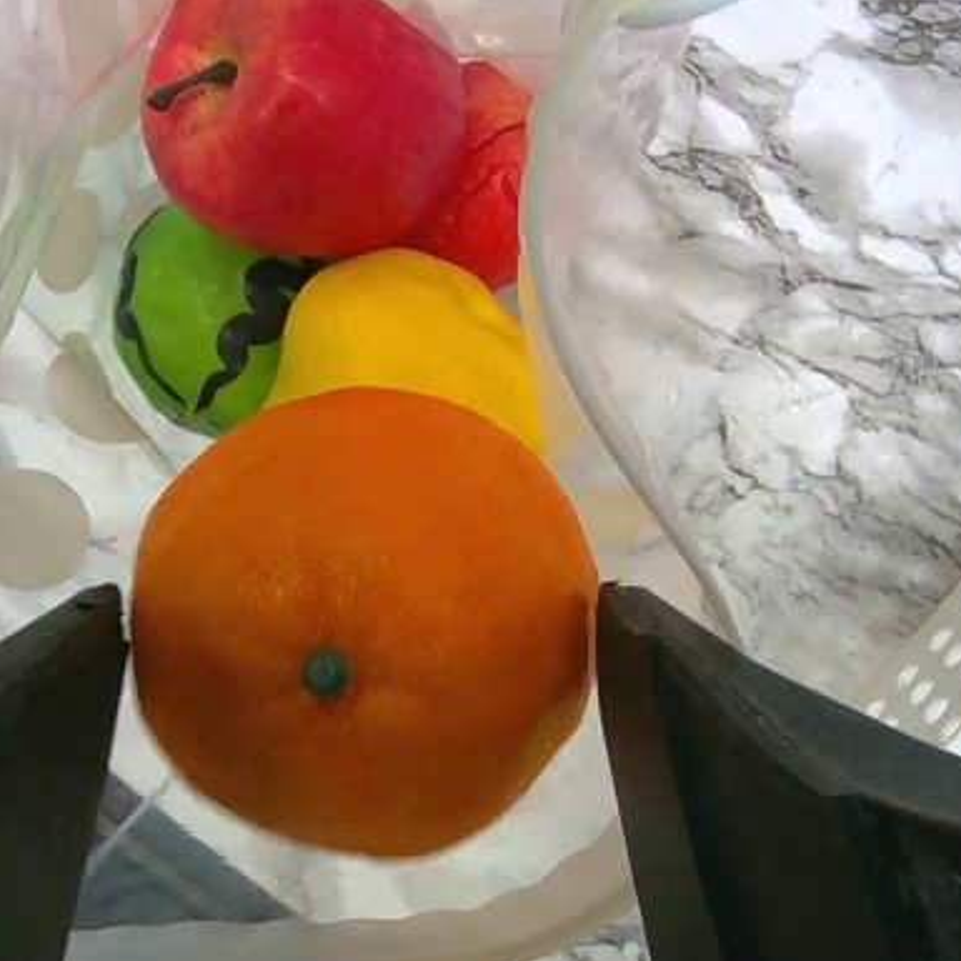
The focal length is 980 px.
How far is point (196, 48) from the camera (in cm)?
22.1
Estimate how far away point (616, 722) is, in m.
0.138
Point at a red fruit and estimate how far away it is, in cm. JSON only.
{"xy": [301, 111], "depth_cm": 20.9}
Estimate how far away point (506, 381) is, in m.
0.235
